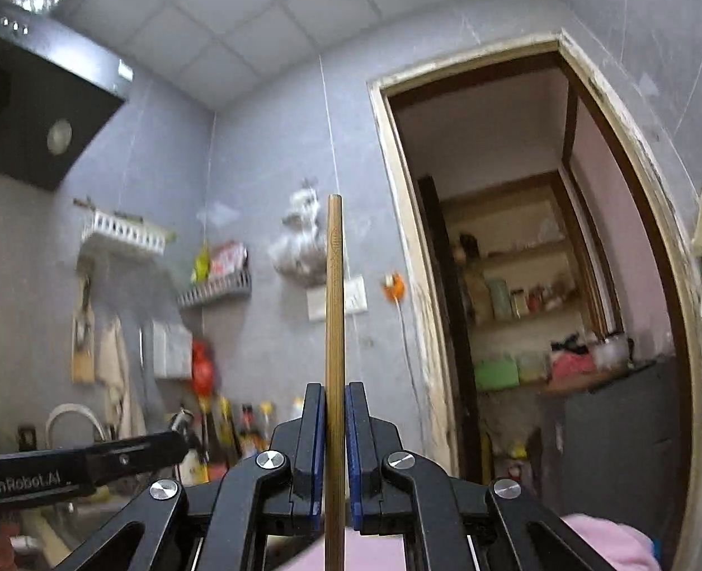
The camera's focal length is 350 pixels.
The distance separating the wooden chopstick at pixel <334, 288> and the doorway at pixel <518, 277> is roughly 211.4 cm.
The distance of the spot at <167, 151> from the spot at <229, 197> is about 33.2 cm.
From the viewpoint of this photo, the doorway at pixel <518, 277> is 198.6 cm away.
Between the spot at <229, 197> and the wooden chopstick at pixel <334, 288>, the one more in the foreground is the wooden chopstick at pixel <334, 288>.
